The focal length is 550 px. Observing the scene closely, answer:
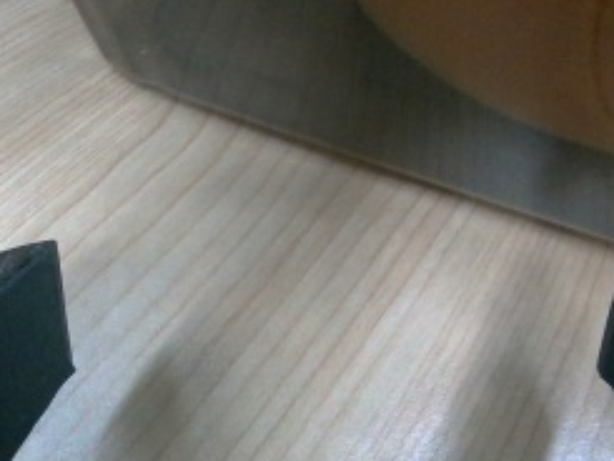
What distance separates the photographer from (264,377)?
0.11 meters

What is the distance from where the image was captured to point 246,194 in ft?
0.43

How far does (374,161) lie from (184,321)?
0.06 metres

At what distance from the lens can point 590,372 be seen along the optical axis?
0.11m

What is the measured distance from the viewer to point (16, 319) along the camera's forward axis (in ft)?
0.24

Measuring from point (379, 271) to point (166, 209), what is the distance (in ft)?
0.17

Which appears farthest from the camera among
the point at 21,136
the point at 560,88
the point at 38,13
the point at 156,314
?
the point at 38,13

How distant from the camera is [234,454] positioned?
0.10m

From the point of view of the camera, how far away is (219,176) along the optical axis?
133 millimetres

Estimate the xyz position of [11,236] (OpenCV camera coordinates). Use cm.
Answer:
(-6.9, 0.1, 12.4)

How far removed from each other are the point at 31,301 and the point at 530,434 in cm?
9.5

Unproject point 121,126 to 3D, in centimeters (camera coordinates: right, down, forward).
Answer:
(-4.8, -2.7, 13.9)

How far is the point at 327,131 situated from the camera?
129 mm

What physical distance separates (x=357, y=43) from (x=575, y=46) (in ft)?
0.13

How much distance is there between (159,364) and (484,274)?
2.92 inches

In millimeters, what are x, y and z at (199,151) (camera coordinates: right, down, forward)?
(-27, -20, 137)

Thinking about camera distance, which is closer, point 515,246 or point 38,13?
point 515,246

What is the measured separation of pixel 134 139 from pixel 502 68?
92 millimetres

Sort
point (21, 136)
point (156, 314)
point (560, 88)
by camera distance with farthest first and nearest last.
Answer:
1. point (21, 136)
2. point (156, 314)
3. point (560, 88)

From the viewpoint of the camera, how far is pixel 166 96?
14.4 centimetres

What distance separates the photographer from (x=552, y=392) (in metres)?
0.11

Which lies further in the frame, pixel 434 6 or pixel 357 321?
pixel 357 321

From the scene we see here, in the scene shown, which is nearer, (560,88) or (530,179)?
(560,88)
